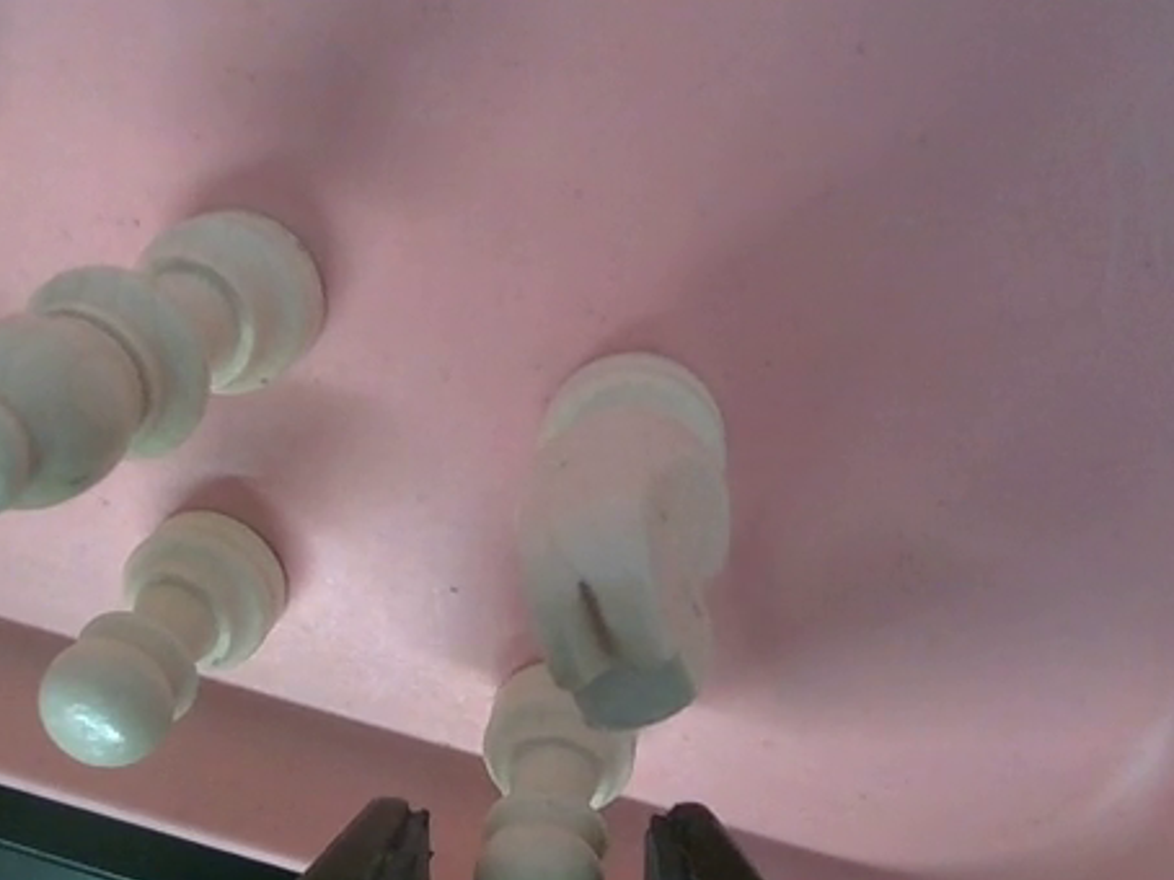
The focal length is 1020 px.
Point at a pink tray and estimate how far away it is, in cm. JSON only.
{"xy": [973, 169], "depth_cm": 8.1}
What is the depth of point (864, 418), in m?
0.091
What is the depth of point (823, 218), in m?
0.085
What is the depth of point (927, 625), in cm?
9.9
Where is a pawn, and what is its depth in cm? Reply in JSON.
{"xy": [202, 578], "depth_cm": 9.9}
